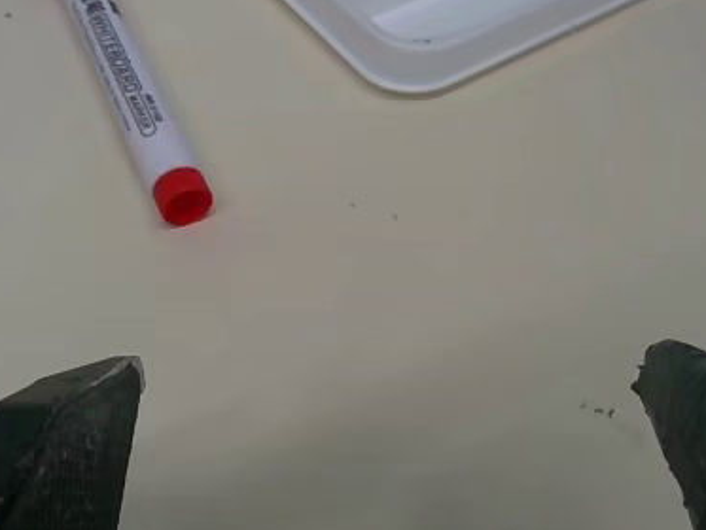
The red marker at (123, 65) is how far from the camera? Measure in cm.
Estimated at 20 cm.

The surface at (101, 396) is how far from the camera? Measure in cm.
Estimated at 9 cm.

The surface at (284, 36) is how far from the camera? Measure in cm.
Estimated at 23 cm.

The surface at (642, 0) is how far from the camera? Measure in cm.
Estimated at 26 cm.

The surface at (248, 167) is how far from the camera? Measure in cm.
Estimated at 20 cm.

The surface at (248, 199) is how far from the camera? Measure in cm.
Estimated at 19 cm.

